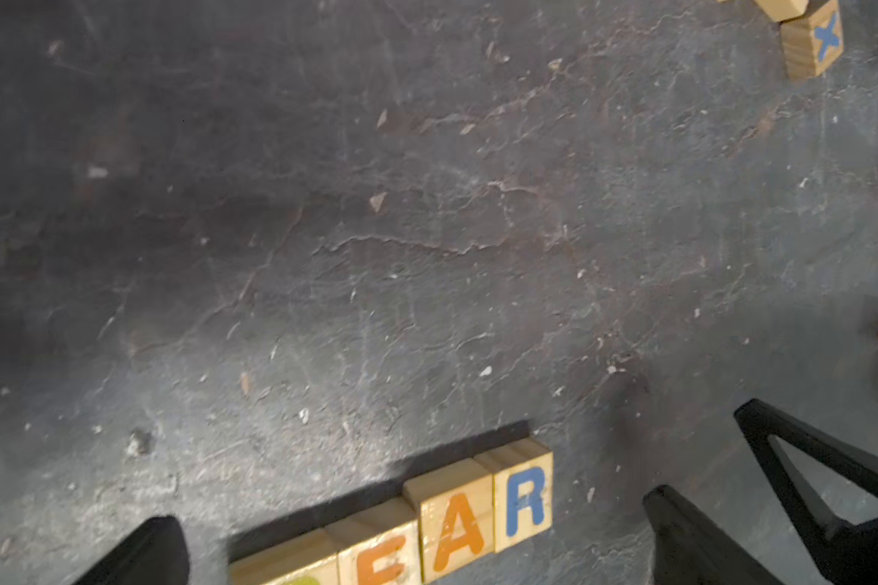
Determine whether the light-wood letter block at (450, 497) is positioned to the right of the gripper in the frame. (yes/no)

Yes

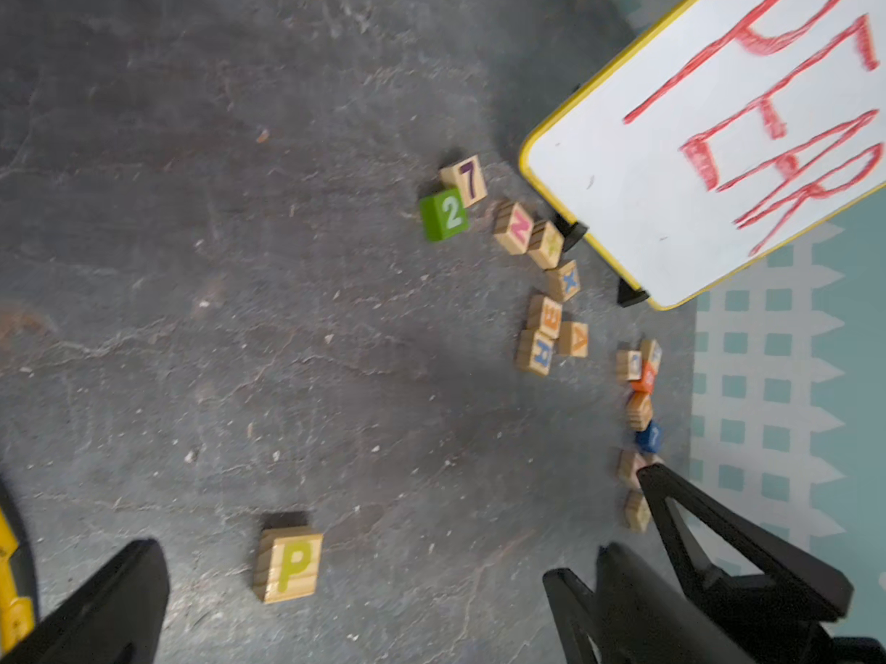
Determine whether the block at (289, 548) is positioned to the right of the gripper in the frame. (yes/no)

No

